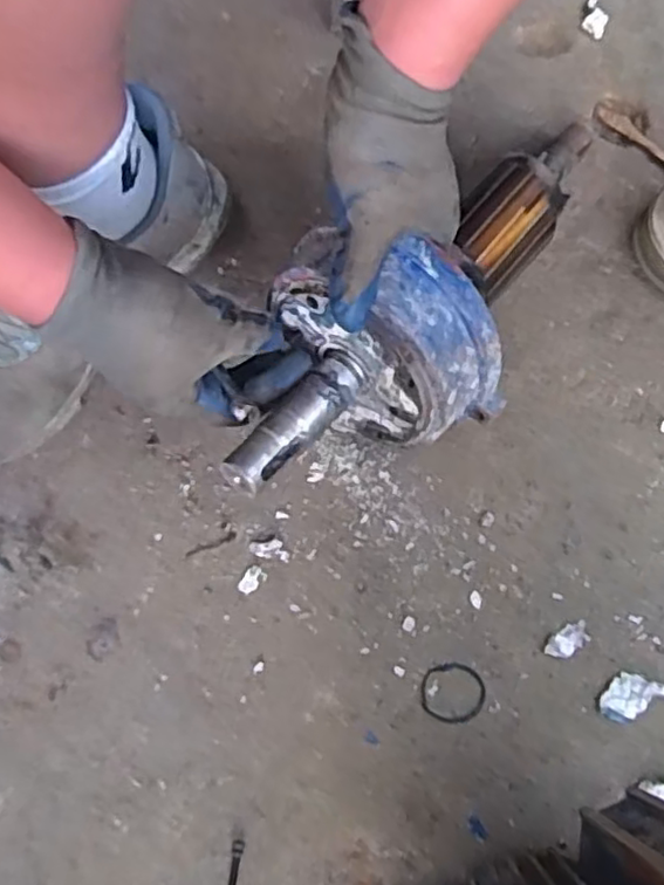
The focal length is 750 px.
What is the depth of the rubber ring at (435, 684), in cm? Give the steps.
Edges: (419, 693), (487, 693)
Actual size ≈ 4.8 cm
Size in pixels = 487 − 419 = 68 px
Distance = focal length × actual size / size in pixels = 750 × 4.8 / 68 = 52.9 cm
